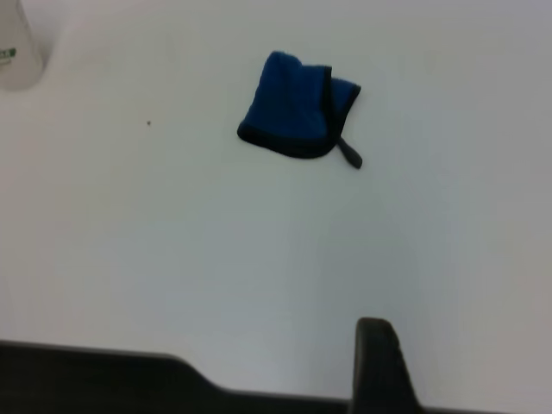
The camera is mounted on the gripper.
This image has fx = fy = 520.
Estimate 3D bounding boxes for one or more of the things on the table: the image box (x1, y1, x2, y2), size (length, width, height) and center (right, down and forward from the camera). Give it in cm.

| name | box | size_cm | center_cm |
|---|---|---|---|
| blue cloth | [238, 52, 361, 158] | [11.7, 10.8, 1.8] | [2.5, -10.9, 57.9] |

